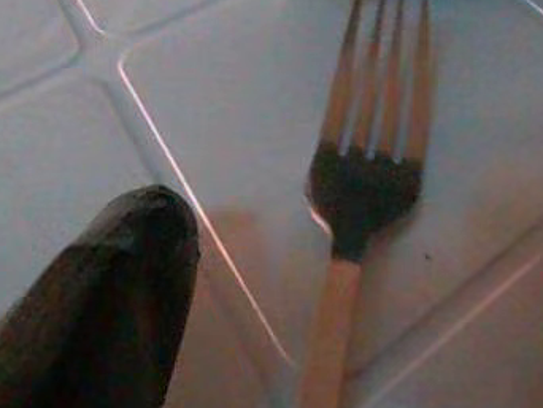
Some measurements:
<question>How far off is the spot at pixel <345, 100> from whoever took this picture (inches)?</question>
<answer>5.6 inches</answer>
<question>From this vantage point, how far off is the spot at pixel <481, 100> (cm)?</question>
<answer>14.1 centimetres</answer>
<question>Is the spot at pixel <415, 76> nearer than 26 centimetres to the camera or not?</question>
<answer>yes</answer>
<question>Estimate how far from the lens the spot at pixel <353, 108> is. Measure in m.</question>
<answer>0.141 metres</answer>
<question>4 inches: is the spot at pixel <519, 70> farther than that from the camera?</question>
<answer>yes</answer>
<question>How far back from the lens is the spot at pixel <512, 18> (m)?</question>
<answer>0.160 metres</answer>
